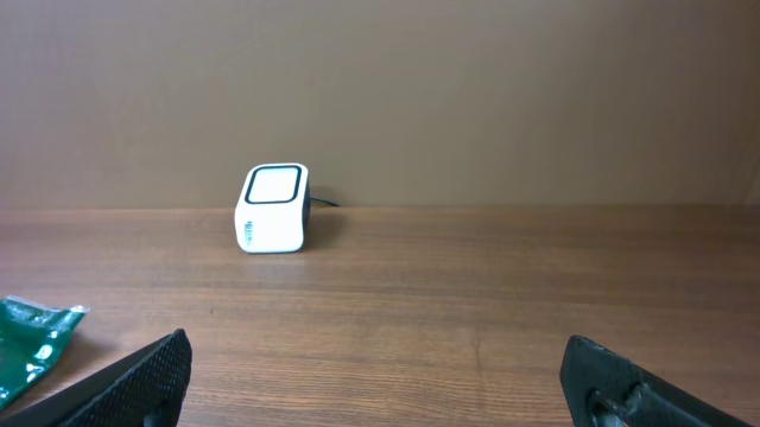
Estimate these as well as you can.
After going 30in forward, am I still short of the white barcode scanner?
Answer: No.
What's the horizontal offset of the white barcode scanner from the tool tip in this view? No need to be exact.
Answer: Something like 5in to the left.
